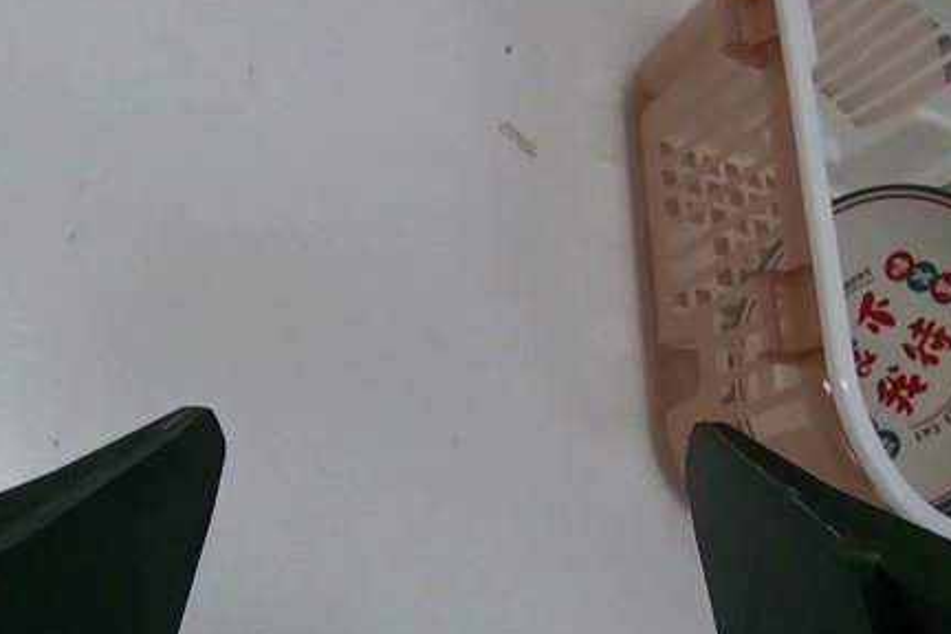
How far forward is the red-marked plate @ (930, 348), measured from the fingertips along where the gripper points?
About 8.7 inches along the axis.

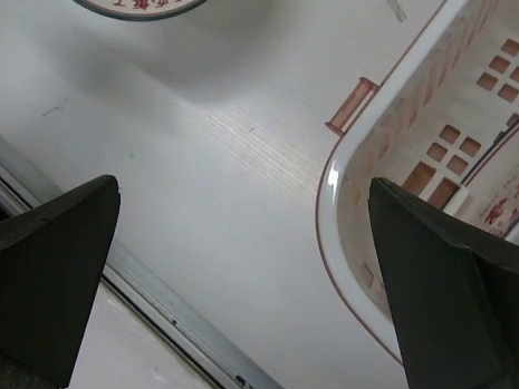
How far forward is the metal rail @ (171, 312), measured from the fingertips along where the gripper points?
About 2.5 inches along the axis.

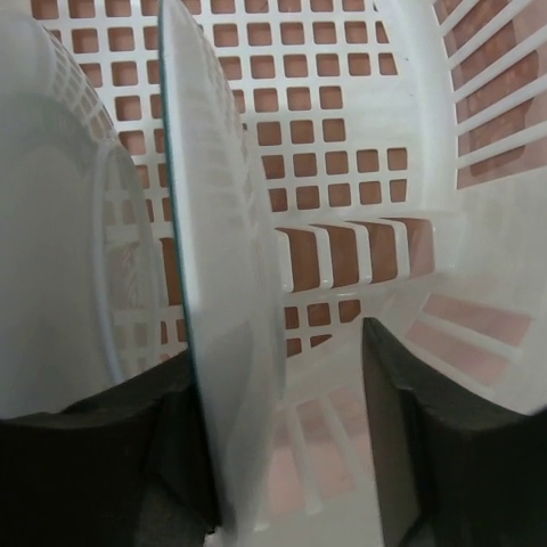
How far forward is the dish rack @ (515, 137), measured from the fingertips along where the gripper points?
About 4.8 inches along the axis.

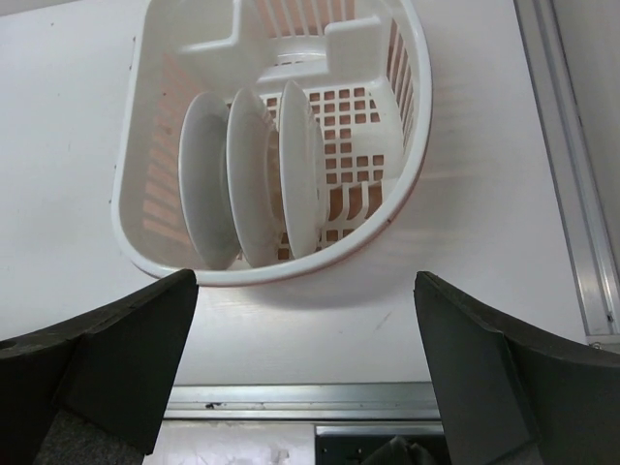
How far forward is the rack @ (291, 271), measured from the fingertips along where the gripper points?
About 4.3 inches along the axis.

